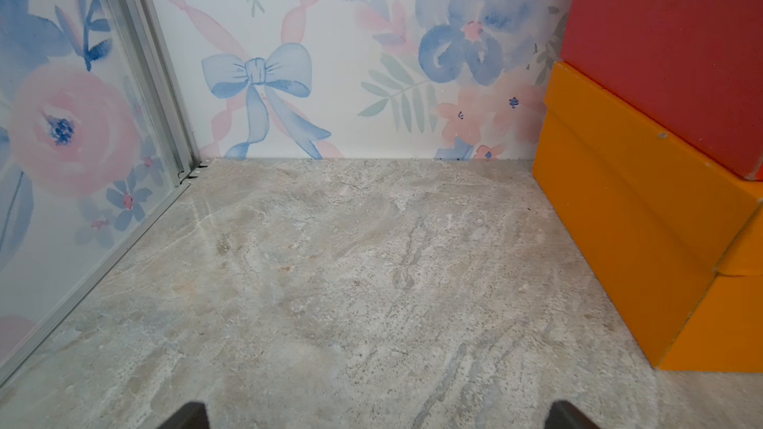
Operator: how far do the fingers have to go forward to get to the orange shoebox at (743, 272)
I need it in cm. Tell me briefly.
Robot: Still 8.0 cm.
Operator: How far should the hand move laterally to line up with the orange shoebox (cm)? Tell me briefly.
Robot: Approximately 17.8 cm to the right.
